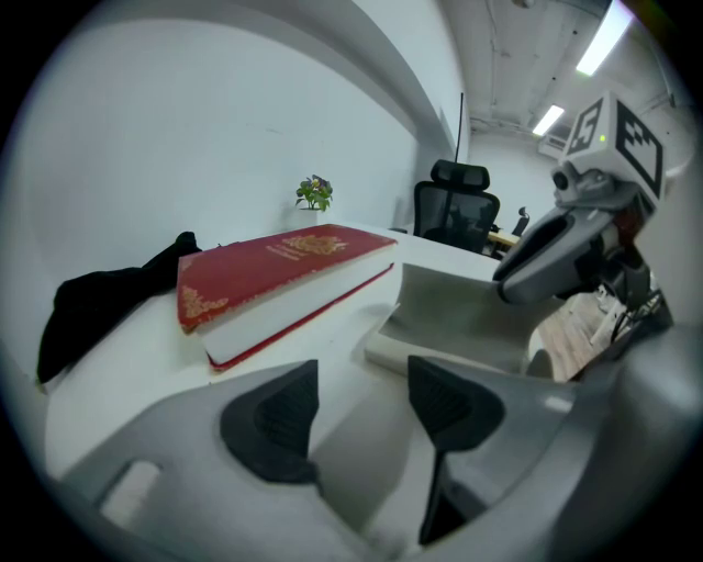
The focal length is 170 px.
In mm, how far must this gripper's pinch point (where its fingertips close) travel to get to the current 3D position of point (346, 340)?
31

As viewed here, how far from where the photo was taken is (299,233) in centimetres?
26.5

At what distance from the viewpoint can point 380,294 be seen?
0.670 feet

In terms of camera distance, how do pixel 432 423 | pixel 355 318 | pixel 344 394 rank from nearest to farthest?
pixel 432 423, pixel 344 394, pixel 355 318

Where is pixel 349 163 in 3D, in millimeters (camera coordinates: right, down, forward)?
(-29, -443, 550)

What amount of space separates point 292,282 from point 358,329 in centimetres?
7.2

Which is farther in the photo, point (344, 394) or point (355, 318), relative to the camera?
point (355, 318)

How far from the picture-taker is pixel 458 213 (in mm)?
844

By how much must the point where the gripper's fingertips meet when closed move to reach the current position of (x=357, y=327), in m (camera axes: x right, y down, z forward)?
(-0.008, -0.008, 0.042)

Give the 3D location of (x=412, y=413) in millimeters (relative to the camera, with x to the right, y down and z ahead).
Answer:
(34, 84, 84)

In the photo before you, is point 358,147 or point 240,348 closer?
point 240,348

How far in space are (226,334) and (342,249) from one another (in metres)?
0.148

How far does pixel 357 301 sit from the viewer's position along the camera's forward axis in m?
0.189

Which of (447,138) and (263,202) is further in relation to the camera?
(447,138)

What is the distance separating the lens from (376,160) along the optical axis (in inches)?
26.28

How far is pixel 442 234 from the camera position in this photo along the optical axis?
0.913 m

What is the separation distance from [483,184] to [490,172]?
359.9 centimetres

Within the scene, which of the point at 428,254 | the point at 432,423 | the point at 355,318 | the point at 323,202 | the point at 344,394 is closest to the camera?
the point at 432,423

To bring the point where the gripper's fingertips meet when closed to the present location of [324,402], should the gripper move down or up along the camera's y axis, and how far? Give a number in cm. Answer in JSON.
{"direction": "down", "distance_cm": 2.4}

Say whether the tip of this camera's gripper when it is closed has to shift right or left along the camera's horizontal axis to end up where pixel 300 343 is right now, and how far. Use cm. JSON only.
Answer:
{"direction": "left", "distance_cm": 5.6}

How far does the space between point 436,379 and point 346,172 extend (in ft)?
2.201

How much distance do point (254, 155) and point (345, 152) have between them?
13.30 inches

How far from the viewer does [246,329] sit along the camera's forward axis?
10.5cm

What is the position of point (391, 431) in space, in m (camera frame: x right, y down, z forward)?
(0.019, 0.087, 0.074)

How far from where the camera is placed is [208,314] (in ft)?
0.258

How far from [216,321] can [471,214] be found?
112.1 cm

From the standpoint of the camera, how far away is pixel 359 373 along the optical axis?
0.358ft
